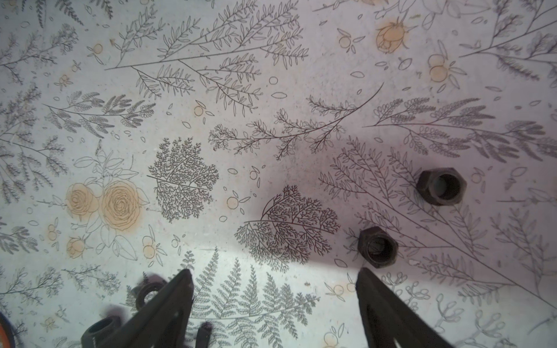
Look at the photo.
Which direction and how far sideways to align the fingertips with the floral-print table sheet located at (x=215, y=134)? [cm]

4.4 to the left

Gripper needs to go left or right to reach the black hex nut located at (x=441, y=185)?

right

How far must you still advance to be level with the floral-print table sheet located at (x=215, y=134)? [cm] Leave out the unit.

8.5

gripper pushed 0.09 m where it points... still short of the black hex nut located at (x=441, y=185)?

No

